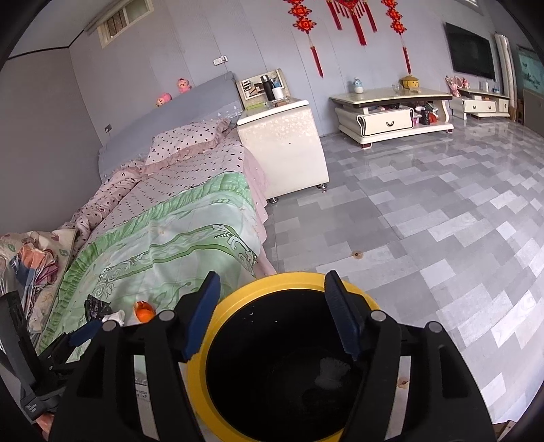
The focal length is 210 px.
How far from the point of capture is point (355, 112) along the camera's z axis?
1.629 metres

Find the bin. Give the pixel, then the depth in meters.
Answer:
(238, 299), 0.307 meters

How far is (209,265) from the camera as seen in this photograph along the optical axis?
1.411 feet

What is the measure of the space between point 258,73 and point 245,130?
124.3 centimetres

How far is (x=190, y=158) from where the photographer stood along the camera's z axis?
153.3 cm

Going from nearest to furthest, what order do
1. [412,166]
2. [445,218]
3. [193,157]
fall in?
1. [445,218]
2. [412,166]
3. [193,157]

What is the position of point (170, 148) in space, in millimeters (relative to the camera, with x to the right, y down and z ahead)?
(-875, -618, 1565)

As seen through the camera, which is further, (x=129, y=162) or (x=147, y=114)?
(x=147, y=114)

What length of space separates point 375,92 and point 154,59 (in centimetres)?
250.5

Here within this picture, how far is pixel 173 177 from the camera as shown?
50.33 inches

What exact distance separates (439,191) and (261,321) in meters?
1.308

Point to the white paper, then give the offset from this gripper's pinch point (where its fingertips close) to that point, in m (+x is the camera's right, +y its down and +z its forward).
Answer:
(331, 372), offset (0.123, 0.288, 0.218)

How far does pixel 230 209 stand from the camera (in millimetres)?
622

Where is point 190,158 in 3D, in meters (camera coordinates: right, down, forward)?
(-0.668, -0.505, 1.544)

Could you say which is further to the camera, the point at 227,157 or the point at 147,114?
the point at 147,114

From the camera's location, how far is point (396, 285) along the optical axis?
69.9cm

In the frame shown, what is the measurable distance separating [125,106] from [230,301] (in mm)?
2807

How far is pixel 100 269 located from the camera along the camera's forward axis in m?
0.620

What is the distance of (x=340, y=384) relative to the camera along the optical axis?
32.1 cm
